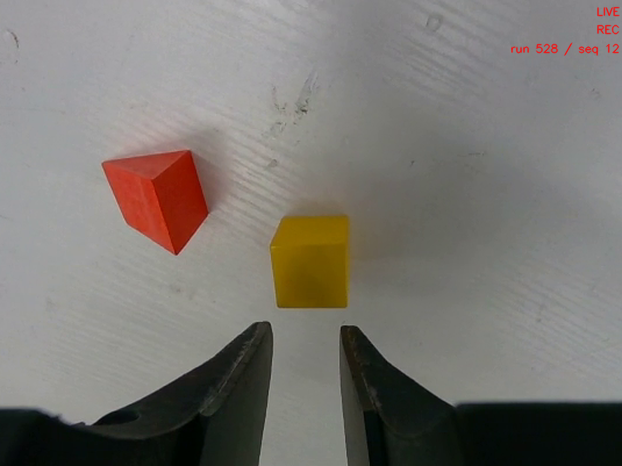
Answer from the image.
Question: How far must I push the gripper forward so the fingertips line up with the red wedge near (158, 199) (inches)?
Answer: 0.8

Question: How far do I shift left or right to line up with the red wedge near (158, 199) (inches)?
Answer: 1.7 to the left

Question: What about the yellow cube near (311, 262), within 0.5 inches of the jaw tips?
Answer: no

